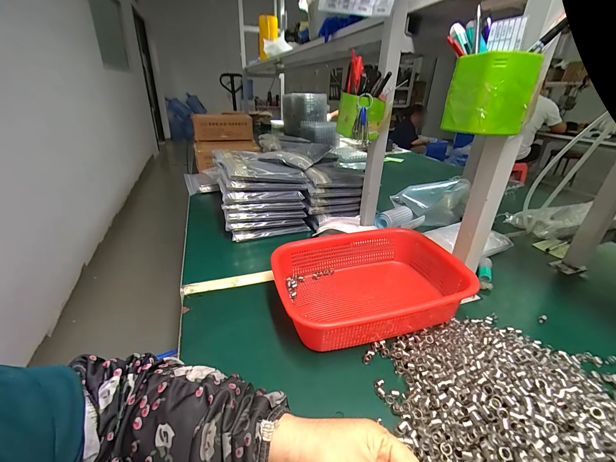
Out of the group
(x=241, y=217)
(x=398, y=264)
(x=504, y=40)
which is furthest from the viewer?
(x=241, y=217)

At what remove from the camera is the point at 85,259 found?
1.906 m

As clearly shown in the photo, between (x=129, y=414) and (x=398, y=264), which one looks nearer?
(x=129, y=414)

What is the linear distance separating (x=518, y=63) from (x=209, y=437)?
46.3cm

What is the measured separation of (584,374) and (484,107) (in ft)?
1.187

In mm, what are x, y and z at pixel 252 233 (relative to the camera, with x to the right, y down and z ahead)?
(-134, 5, 685)

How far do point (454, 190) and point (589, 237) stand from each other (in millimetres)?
297

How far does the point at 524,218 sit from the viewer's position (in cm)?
76.4

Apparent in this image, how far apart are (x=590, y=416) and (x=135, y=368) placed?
45.4 centimetres

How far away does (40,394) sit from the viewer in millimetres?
209

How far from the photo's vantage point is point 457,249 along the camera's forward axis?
46.3 centimetres

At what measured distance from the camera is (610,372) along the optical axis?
373 mm

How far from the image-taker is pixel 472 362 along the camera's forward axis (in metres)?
0.341

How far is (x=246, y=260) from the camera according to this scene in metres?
0.703

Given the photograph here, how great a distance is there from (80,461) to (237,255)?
48.2 cm

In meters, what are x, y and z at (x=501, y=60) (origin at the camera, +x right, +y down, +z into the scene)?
(0.200, -0.176, 0.293)

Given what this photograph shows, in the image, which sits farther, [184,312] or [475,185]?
[184,312]

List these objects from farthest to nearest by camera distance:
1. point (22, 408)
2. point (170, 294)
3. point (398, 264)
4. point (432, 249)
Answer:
point (170, 294)
point (398, 264)
point (432, 249)
point (22, 408)

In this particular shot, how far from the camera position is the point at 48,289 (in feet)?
5.043

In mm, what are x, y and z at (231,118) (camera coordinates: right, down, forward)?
(-374, -548, 1379)

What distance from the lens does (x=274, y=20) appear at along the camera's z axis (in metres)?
2.056

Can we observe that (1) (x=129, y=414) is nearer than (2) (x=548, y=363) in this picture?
Yes

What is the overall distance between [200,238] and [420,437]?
0.600m
